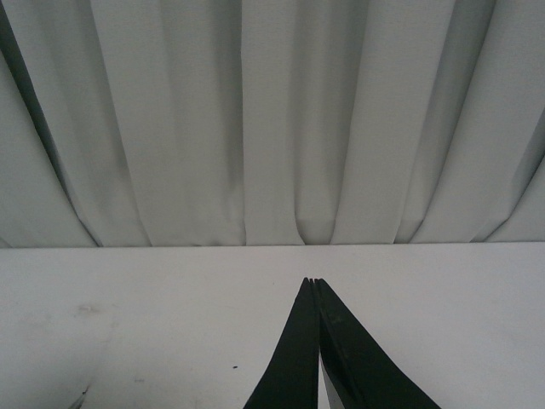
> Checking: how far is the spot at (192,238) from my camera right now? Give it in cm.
approx. 49.3 centimetres
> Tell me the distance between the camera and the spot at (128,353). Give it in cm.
approx. 36.0 centimetres
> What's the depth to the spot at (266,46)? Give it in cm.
approx. 31.0 centimetres
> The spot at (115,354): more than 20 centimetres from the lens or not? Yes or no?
yes
